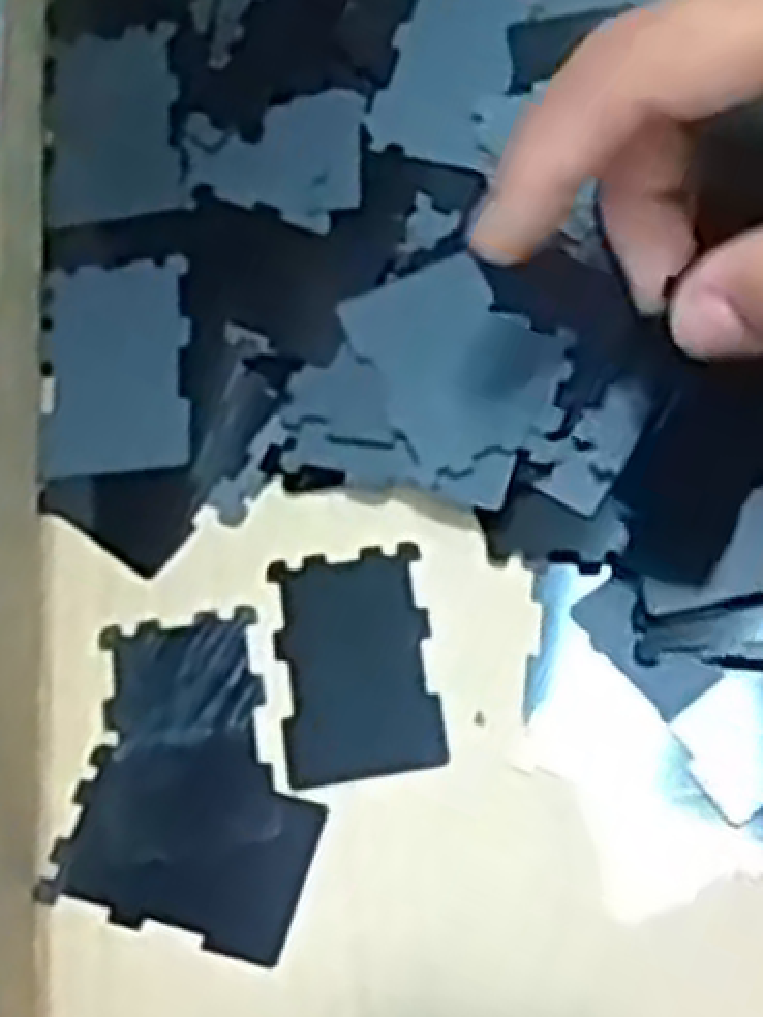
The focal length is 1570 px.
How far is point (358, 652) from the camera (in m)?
0.34
